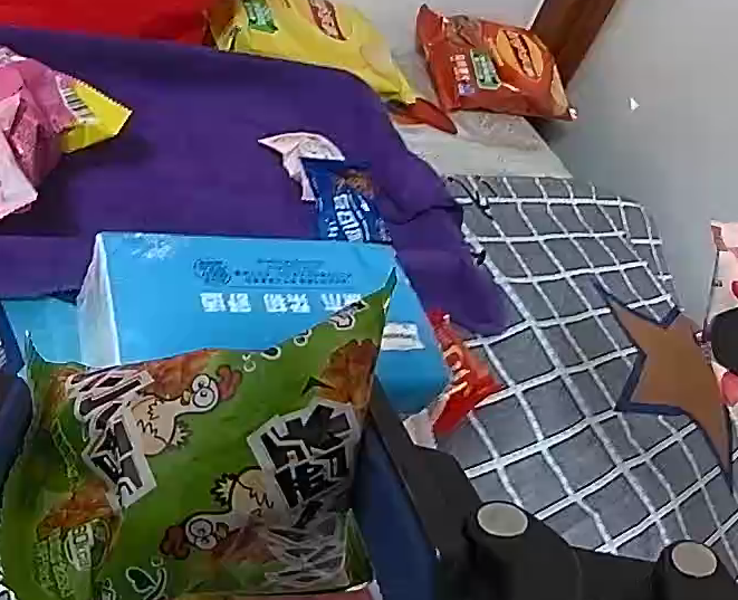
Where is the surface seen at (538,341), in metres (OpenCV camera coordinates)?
(0.113, 0.029, 0.446)

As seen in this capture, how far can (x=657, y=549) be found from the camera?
0.367 meters

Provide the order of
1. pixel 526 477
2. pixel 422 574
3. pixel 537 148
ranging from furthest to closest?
pixel 537 148
pixel 526 477
pixel 422 574

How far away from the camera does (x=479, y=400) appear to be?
1.216ft

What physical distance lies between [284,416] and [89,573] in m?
0.039

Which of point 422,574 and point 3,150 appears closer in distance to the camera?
point 422,574

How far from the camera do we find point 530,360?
0.434 m

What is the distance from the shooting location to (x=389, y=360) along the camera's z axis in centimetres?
30.3

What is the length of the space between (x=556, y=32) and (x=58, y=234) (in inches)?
25.28

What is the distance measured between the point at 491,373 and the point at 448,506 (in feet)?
1.097

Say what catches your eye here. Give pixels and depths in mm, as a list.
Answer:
- light blue box (249, 318): 279 mm
- small blue bar (350, 207): 419 mm
- purple towel (182, 173): 407 mm
- yellow chip bag (305, 39): 520 mm
- green snack packet (193, 475): 93 mm
- orange chip bag (495, 62): 663 mm

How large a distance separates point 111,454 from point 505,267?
0.417m

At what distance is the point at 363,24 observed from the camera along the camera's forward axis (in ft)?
1.919

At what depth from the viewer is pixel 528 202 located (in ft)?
1.848

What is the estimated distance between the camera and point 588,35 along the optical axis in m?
0.747

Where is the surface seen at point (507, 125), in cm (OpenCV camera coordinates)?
(14.7, -17.1, 68.1)

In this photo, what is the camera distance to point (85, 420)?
0.097 m

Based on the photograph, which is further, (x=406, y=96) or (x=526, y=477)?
(x=406, y=96)
